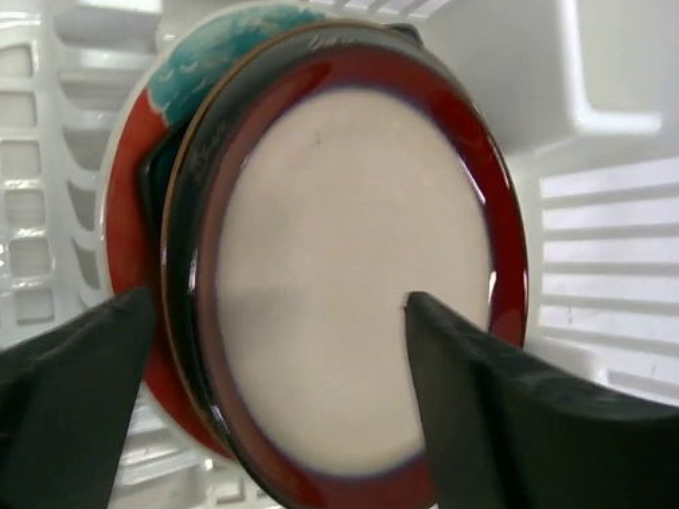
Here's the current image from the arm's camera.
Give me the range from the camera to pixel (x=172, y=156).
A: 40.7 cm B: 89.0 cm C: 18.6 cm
C: 18.6 cm
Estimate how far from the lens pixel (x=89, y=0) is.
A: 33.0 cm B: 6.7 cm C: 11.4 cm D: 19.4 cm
D: 19.4 cm
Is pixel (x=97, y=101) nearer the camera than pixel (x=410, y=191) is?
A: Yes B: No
A: Yes
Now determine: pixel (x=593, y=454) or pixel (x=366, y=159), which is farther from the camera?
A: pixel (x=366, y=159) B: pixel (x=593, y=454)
A: pixel (x=366, y=159)
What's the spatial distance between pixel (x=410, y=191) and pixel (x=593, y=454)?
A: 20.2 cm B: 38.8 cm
A: 20.2 cm
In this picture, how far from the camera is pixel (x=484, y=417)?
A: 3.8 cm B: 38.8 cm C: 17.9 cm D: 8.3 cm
D: 8.3 cm
